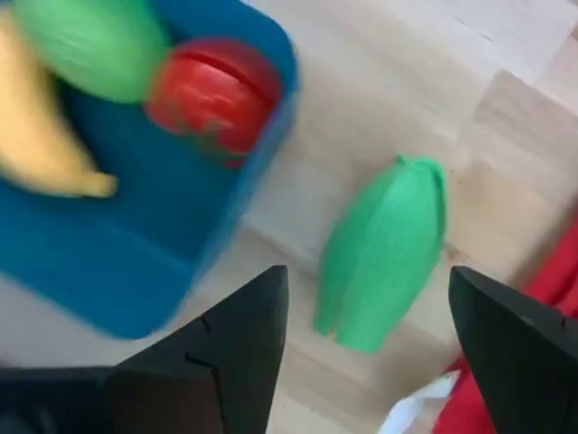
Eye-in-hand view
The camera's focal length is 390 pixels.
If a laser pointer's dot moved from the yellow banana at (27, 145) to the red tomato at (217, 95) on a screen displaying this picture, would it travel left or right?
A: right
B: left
A
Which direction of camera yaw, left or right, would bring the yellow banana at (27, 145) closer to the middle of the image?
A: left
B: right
A
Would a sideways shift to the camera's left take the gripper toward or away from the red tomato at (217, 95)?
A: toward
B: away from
A
